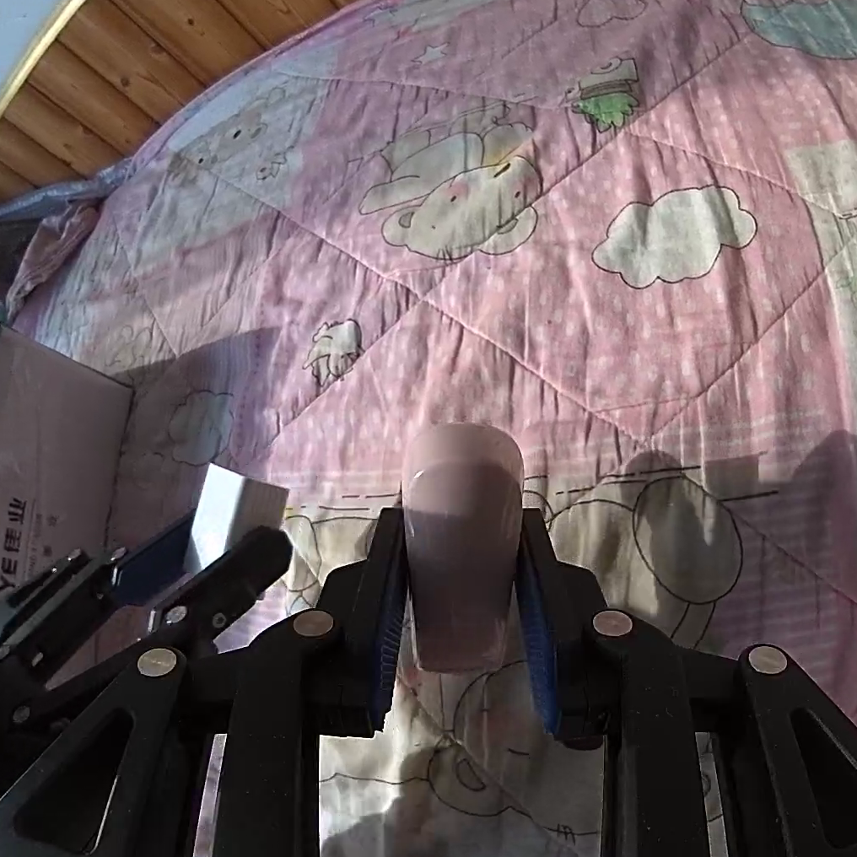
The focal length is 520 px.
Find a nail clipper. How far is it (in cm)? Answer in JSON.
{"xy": [460, 557], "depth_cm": 10.0}
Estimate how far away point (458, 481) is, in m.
0.097
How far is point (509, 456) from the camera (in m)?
0.102
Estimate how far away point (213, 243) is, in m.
0.346
